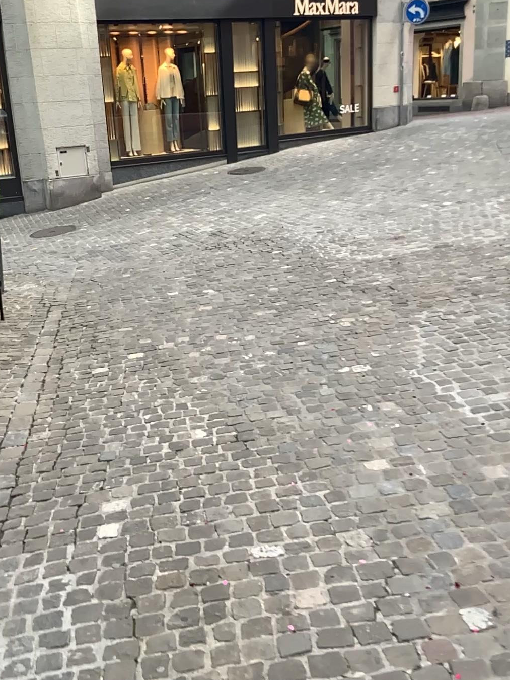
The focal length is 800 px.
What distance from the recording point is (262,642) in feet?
7.59

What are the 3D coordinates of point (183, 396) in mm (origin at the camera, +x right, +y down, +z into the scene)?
(-389, 310, 4366)

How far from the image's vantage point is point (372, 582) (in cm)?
255

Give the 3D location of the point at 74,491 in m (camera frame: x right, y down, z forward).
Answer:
(-0.77, 0.64, 3.40)

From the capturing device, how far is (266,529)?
2921 mm

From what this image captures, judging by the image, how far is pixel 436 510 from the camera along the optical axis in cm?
292

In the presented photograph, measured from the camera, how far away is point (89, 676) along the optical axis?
2250 mm

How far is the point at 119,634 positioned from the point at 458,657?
975 millimetres

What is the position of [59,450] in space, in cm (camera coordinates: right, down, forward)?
(-94, 53, 384)

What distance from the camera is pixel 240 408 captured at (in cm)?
411

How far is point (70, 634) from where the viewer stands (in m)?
2.44

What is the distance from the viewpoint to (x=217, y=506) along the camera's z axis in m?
3.12

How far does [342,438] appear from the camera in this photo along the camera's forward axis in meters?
3.61
